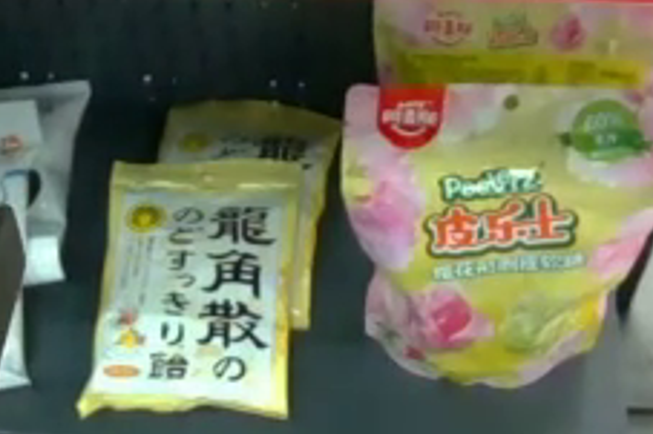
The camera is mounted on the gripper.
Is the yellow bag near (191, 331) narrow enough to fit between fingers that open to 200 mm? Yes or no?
yes

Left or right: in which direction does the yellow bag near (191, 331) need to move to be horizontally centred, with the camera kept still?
right

